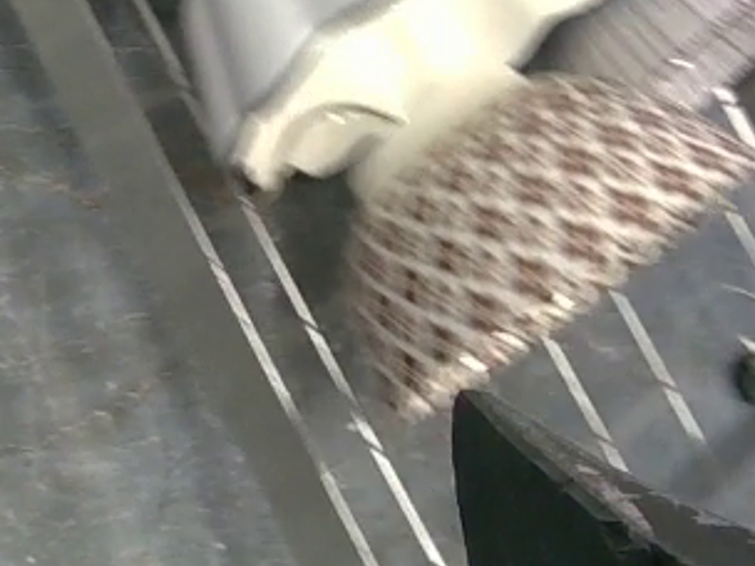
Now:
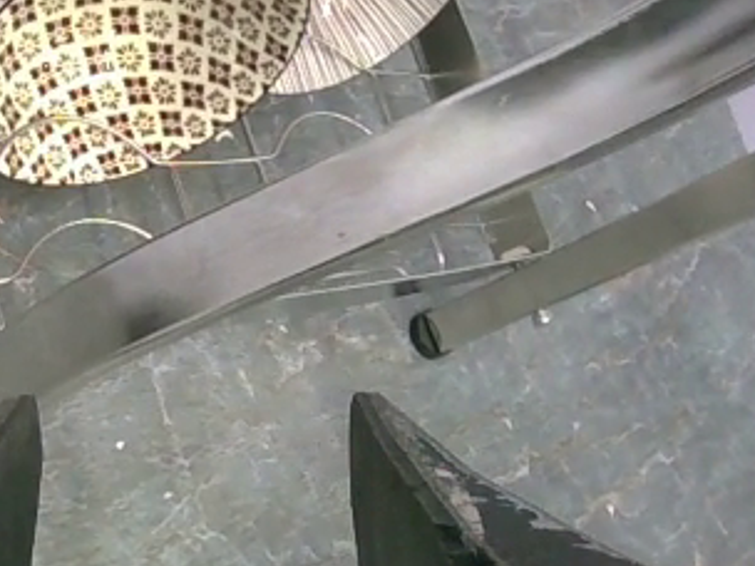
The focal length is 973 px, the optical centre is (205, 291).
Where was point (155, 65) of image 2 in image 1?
moved
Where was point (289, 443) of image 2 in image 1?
hidden
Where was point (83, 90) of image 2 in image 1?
hidden
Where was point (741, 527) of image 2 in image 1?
out of view
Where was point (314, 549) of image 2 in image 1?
out of view
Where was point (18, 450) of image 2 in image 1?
on the gripper
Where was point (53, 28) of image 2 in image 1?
out of view
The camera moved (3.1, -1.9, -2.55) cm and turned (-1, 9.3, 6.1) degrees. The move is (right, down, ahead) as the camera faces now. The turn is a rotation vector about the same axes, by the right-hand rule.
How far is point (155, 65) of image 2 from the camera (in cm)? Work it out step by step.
Same point in image 1: it moved, so can't triangulate
Depth ≈ 34.3 cm
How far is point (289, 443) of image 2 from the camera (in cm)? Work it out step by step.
Same point in image 1: hidden, so can't triangulate
Depth ≈ 39.5 cm
